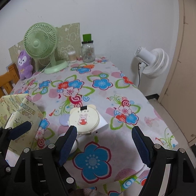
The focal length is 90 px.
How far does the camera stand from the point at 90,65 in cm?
52.2

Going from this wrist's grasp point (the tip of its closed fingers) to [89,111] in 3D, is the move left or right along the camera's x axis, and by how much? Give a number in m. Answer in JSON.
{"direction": "left", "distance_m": 0.031}

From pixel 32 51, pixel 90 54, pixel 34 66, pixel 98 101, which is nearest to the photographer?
pixel 98 101

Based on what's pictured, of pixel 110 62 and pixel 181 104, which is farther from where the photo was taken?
pixel 181 104

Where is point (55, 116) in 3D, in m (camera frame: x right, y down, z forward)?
(-0.133, 0.054, 0.263)

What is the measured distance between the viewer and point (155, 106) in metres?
1.20

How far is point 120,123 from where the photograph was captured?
0.750 feet

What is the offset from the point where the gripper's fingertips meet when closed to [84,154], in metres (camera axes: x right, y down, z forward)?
(-0.041, 0.080, 0.050)

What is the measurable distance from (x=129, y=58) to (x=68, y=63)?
525 millimetres

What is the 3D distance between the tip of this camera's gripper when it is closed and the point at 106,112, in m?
0.13

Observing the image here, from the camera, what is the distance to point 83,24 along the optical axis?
49.5 centimetres

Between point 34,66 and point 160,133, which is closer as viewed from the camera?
point 160,133

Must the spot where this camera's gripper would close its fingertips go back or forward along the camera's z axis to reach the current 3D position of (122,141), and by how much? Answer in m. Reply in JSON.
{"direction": "forward", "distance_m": 0.067}

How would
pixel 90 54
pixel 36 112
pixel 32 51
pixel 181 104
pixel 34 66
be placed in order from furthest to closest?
pixel 181 104 > pixel 34 66 > pixel 90 54 > pixel 32 51 > pixel 36 112

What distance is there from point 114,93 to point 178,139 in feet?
3.90

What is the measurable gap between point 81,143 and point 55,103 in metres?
0.18

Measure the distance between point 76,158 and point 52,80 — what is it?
1.281 ft

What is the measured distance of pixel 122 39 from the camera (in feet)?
2.04

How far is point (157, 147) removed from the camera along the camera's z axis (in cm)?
6.1

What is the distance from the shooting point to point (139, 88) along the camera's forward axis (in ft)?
3.51

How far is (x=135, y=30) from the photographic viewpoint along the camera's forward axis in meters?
0.57

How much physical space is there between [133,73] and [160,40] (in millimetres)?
491

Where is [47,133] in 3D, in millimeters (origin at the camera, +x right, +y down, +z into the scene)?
(-144, 96, 217)

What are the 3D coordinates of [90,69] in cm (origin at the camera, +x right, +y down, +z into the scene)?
(-4.2, -15.5, 48.3)

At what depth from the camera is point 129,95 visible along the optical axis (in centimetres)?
31.0

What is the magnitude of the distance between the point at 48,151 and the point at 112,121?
0.19 m
